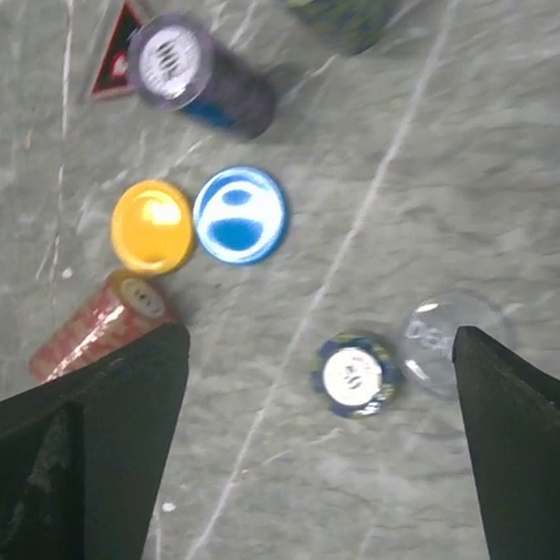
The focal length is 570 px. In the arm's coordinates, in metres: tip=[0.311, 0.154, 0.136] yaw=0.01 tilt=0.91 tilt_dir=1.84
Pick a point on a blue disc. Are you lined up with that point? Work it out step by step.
Blue disc: at (238, 213)
Going straight down, the gripper lands at: (411, 304)
Error right in the picture ~ -0.087 m
Error up in the picture ~ 0.044 m
Picture right, in the arm's axes = (cos(yaw), sin(yaw)) = (cos(0.01), sin(0.01)) = (1.000, 0.010)
Picture up, in the arm's axes = (-sin(yaw), cos(yaw)) = (-0.010, 1.000)
Move = error right * picture right + error up * picture up = -0.087 * (1.000, 0.010) + 0.044 * (-0.010, 1.000) = (-0.087, 0.043) m
New position = tip + move = (0.311, 0.154) + (-0.087, 0.043) = (0.224, 0.197) m
Length of the move = sqrt((-0.087)**2 + 0.043**2) = 0.097 m
Lined up (within 0.02 m)? 0.097 >= 0.02, so no
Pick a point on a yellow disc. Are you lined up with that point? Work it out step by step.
Yellow disc: at (151, 221)
Going straight down, the gripper lands at: (411, 304)
Error right in the picture ~ -0.138 m
Error up in the picture ~ 0.041 m
Picture right, in the arm's axes = (cos(yaw), sin(yaw)) = (cos(0.01), sin(0.01)) = (1.000, 0.010)
Picture up, in the arm's axes = (-sin(yaw), cos(yaw)) = (-0.010, 1.000)
Move = error right * picture right + error up * picture up = -0.138 * (1.000, 0.010) + 0.041 * (-0.010, 1.000) = (-0.138, 0.040) m
New position = tip + move = (0.311, 0.154) + (-0.138, 0.040) = (0.173, 0.194) m
Length of the move = sqrt((-0.138)**2 + 0.040**2) = 0.144 m
Lined up (within 0.02 m)? 0.144 >= 0.02, so no
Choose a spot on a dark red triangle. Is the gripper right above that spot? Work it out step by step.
Dark red triangle: at (111, 87)
Going straight down, the gripper lands at: (411, 304)
Error right in the picture ~ -0.164 m
Error up in the picture ~ 0.117 m
Picture right, in the arm's axes = (cos(yaw), sin(yaw)) = (cos(0.01), sin(0.01)) = (1.000, 0.010)
Picture up, in the arm's axes = (-sin(yaw), cos(yaw)) = (-0.010, 1.000)
Move = error right * picture right + error up * picture up = -0.164 * (1.000, 0.010) + 0.117 * (-0.010, 1.000) = (-0.165, 0.115) m
New position = tip + move = (0.311, 0.154) + (-0.165, 0.115) = (0.146, 0.269) m
Length of the move = sqrt((-0.165)**2 + 0.115**2) = 0.201 m
Lined up (within 0.02 m)? 0.201 >= 0.02, so no
